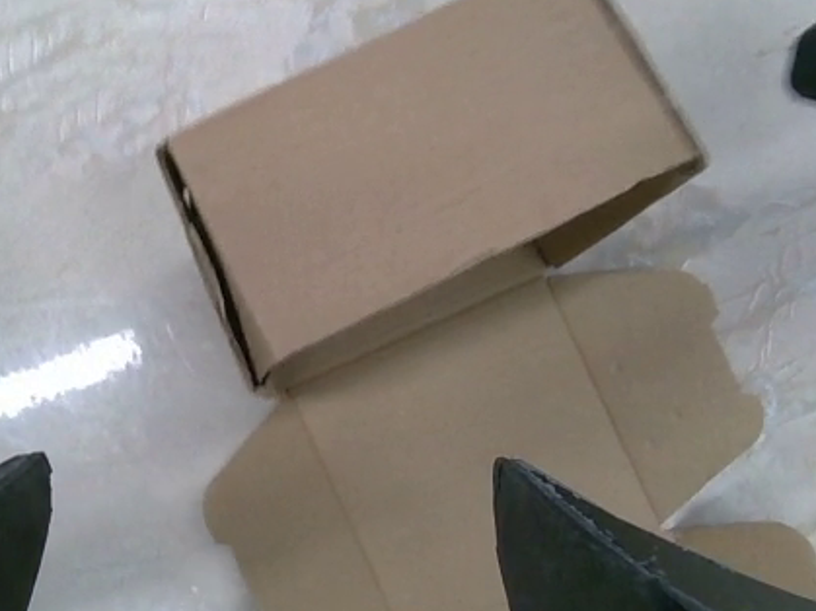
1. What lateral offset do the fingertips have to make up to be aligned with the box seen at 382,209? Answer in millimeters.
Right by 24 mm
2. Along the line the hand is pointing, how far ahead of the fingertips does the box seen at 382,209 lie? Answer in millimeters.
52 mm
